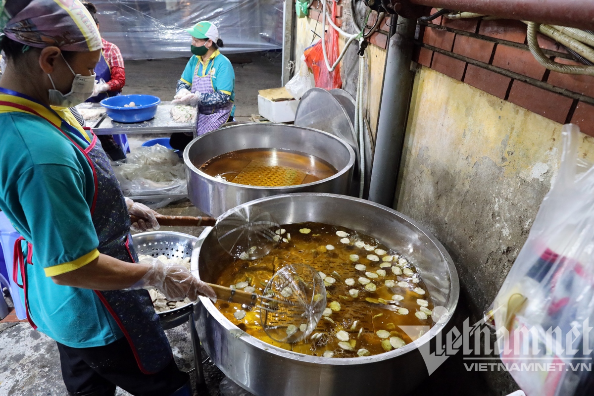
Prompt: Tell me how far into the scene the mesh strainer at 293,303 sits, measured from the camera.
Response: 1.301 metres.

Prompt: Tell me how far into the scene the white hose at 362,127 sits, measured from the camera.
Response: 2.023 metres.

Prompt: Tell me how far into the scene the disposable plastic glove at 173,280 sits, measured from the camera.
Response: 1.161 metres.

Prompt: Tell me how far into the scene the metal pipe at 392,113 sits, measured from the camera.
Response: 1.720 metres.

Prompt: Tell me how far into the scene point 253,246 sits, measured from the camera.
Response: 1.603 metres.

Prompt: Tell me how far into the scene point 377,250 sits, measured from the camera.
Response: 1.641 metres.

